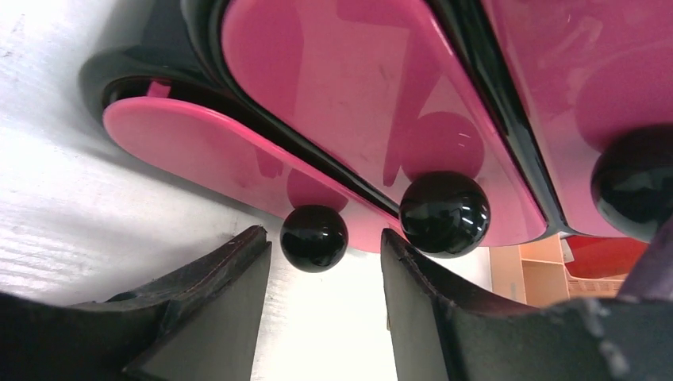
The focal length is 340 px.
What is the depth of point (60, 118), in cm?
11.4
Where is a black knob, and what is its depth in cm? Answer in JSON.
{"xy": [444, 210], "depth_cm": 11.0}
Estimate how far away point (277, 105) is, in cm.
9.2
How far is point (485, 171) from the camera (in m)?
0.115
